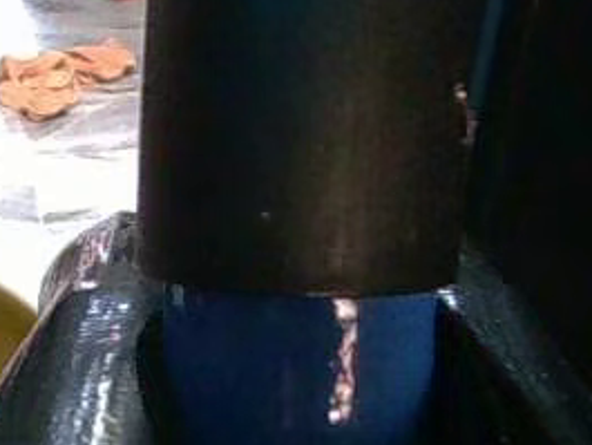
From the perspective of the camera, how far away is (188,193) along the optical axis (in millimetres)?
63

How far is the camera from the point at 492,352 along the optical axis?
0.067 m

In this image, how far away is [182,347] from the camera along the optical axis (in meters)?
0.066

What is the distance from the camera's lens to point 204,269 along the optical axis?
0.209ft

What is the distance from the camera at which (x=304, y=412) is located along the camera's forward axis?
64 millimetres

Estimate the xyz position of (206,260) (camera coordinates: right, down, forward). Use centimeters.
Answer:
(-0.6, 0.3, 6.3)

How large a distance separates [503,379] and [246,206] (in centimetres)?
2.2

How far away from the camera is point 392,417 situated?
0.067 metres

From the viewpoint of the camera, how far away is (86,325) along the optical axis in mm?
65

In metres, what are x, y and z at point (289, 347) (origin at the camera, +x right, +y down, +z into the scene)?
(-0.001, 0.009, 0.063)

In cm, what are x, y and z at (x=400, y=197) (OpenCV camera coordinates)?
(0.7, -0.2, 6.3)

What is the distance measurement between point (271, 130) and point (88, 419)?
0.022 metres

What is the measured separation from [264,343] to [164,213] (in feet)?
0.038

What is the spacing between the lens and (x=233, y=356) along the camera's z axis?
64 mm

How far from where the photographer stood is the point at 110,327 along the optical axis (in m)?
0.065

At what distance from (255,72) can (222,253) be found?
13 mm
